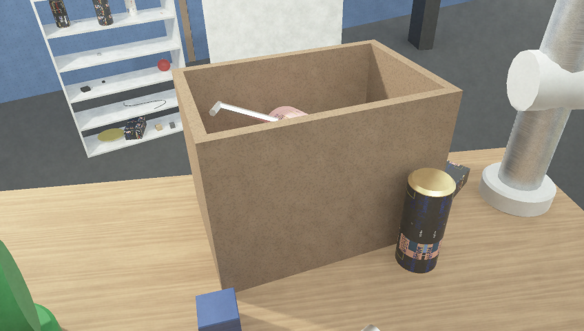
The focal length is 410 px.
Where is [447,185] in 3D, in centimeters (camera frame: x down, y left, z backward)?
(2.3, -17.4, -45.6)

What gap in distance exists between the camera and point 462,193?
656 mm

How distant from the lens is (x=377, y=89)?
612mm

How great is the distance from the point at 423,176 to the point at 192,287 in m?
0.314

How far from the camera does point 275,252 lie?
0.493 metres

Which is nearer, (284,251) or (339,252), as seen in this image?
(284,251)

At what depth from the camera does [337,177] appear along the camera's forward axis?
46.3cm

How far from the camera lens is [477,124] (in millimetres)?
2417

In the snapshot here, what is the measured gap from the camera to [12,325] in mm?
357

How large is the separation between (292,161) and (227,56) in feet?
6.924

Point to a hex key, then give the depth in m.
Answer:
[241,112], 0.537 m

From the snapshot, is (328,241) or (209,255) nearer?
(328,241)

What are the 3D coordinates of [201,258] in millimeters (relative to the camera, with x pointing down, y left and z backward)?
(127, 123, -554)

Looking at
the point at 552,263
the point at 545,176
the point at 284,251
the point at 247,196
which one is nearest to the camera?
the point at 247,196

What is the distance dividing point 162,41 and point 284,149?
6.922ft

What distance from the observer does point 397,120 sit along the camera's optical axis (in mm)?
448

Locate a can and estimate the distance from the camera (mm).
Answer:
(423, 219), 469 mm

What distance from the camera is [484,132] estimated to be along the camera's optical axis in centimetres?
234.2

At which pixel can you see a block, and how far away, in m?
(217,311), 0.431 m

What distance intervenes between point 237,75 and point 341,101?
17.2cm
